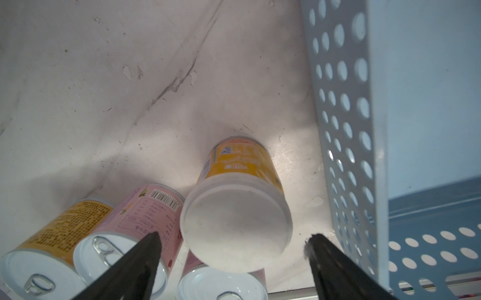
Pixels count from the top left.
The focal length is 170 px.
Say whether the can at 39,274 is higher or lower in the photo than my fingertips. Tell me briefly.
In the photo, the can at 39,274 appears lower than the fingertips.
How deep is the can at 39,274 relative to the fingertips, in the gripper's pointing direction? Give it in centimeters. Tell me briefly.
2.1cm or so.
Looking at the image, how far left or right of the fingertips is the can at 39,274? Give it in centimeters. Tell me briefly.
Probably 16.9cm to the left.
